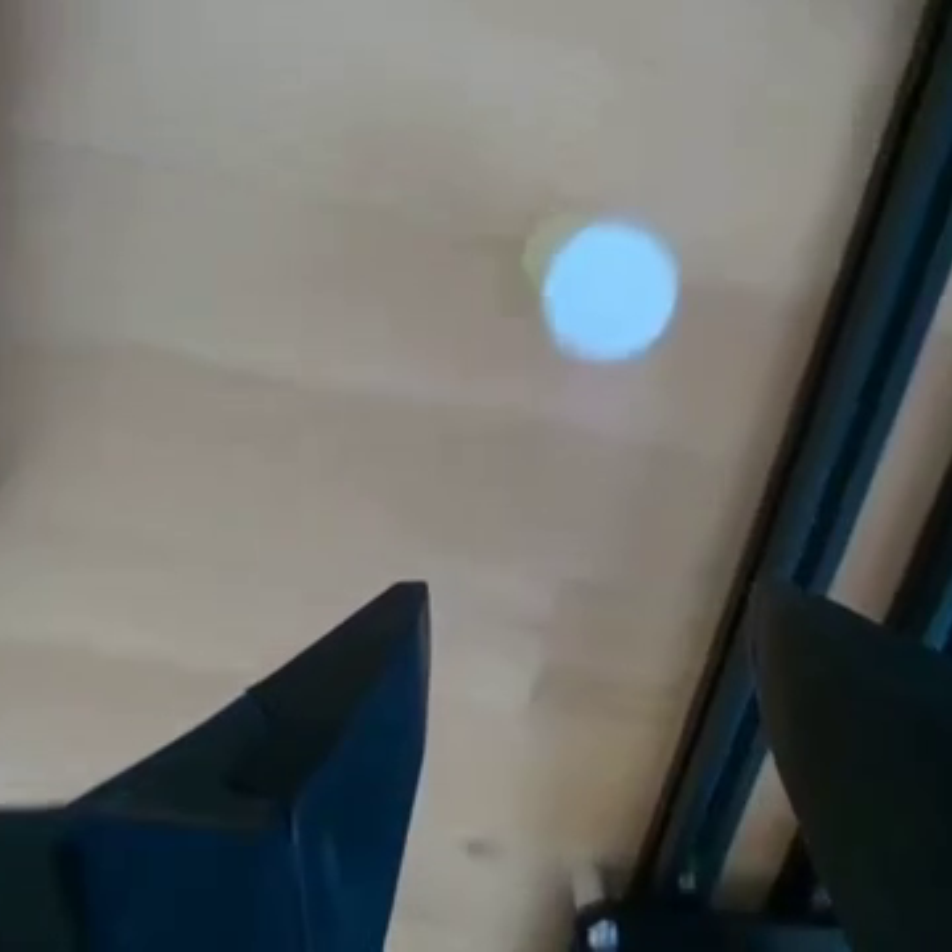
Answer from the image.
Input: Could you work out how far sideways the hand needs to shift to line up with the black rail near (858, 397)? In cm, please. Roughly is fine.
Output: right by 8
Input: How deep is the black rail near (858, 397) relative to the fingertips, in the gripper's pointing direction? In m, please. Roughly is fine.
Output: 0.12
